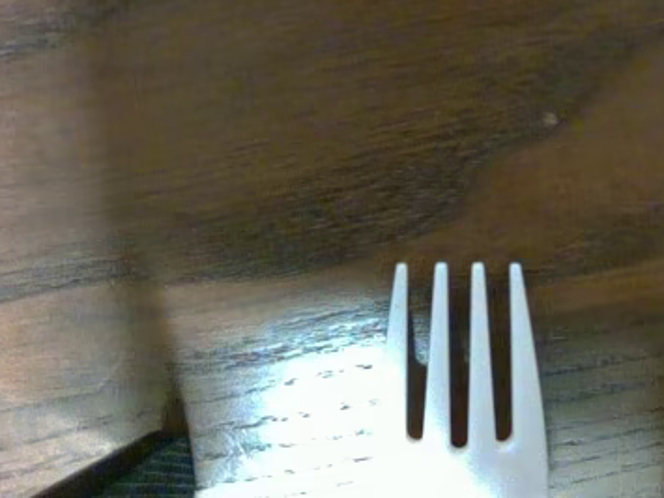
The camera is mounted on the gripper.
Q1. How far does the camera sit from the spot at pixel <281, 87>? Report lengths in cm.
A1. 7.8 centimetres.

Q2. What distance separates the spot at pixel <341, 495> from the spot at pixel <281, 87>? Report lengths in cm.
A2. 6.4 centimetres.

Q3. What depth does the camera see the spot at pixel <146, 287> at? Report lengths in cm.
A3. 9.2 centimetres.

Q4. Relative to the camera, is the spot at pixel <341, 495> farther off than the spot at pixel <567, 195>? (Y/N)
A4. Y.

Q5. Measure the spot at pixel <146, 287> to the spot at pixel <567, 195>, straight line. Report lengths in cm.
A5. 6.0 centimetres.

